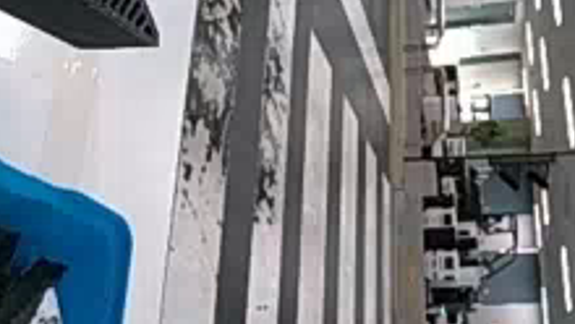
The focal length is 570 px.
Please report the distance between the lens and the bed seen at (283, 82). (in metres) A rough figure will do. No bed in view.
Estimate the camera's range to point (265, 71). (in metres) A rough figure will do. 3.2
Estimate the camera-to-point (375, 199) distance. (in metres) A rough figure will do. 6.0
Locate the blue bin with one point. (100, 265)
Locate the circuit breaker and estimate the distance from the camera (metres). Not in the image.
